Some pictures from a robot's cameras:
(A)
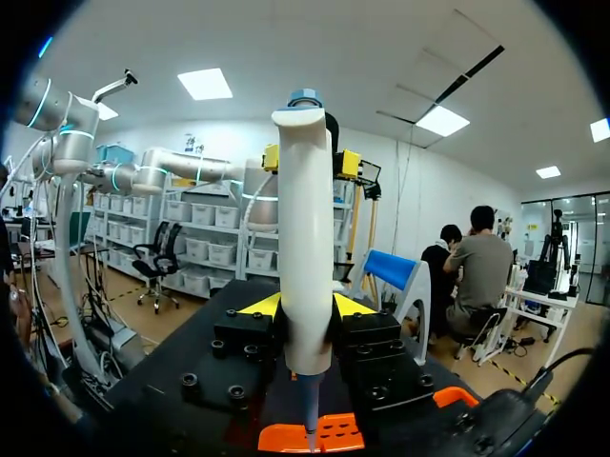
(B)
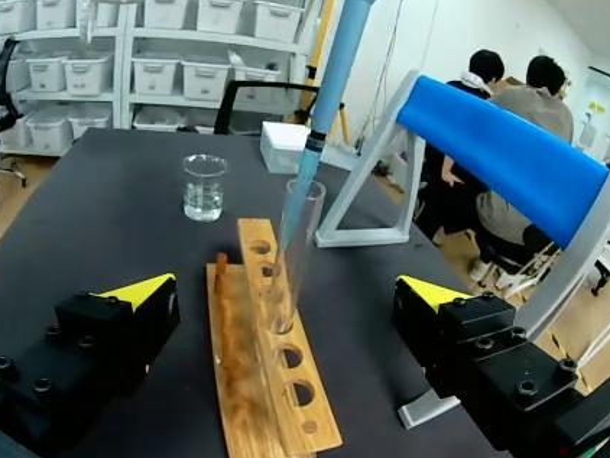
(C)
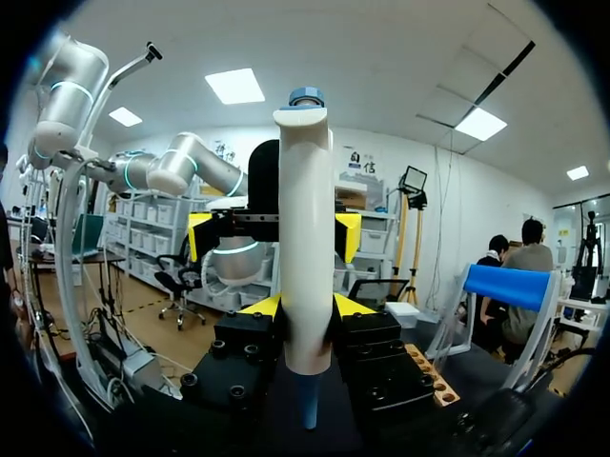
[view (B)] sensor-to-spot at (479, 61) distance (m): 1.3
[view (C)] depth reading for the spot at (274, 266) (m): 2.0
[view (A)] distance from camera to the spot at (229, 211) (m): 2.1
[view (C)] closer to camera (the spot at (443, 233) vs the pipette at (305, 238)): pipette at (305, 238)
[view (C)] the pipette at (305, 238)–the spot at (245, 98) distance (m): 2.6
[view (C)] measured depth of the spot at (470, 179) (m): 2.4
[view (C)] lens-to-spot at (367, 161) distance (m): 2.6
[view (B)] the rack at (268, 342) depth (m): 0.2
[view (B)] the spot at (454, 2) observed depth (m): 2.1
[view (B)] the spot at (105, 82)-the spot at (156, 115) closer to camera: spot at (105, 82)
